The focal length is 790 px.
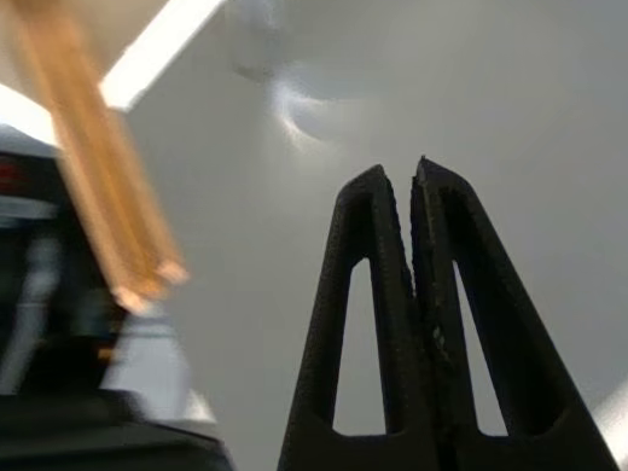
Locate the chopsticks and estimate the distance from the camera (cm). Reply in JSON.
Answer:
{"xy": [86, 139], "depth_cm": 26.7}

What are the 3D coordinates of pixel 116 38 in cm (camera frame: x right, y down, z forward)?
(-7.2, -7.2, 28.8)

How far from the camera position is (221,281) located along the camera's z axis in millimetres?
292

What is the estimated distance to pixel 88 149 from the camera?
266 mm

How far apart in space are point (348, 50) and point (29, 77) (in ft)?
0.374

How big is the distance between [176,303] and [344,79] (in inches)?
4.13

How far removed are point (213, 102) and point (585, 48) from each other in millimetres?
149

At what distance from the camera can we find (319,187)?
28.1 centimetres

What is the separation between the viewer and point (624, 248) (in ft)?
0.712

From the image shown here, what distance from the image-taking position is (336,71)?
0.954 feet

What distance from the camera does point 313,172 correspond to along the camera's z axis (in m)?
0.284

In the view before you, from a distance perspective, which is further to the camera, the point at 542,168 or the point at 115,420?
the point at 115,420

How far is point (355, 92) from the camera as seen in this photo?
0.928 feet

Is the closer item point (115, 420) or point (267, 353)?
point (267, 353)

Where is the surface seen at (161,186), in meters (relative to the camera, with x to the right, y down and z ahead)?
(-0.062, -0.020, 0.323)

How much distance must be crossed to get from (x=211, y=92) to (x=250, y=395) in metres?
0.126

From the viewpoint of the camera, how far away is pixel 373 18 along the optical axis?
289 mm
